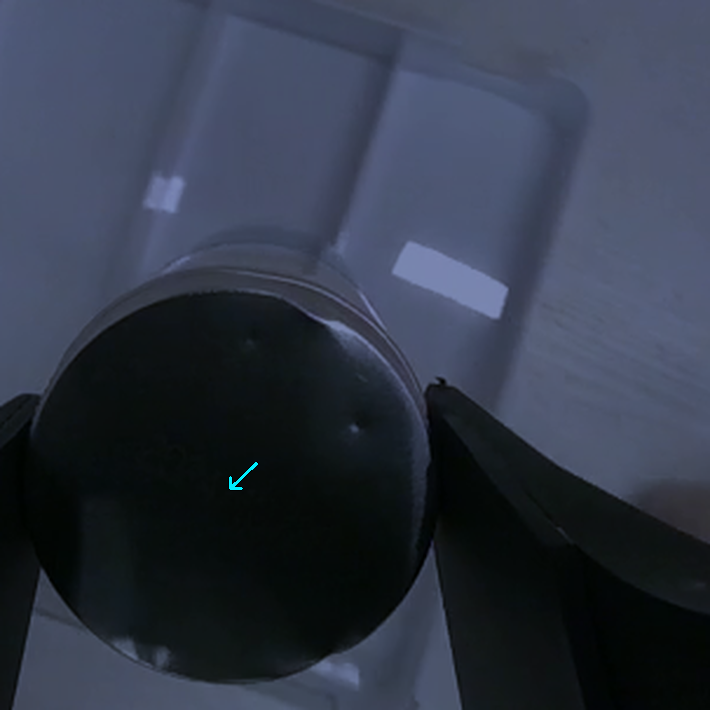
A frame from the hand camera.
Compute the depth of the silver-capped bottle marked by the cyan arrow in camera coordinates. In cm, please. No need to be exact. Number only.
12

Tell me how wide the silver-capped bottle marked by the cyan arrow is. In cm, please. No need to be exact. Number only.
6

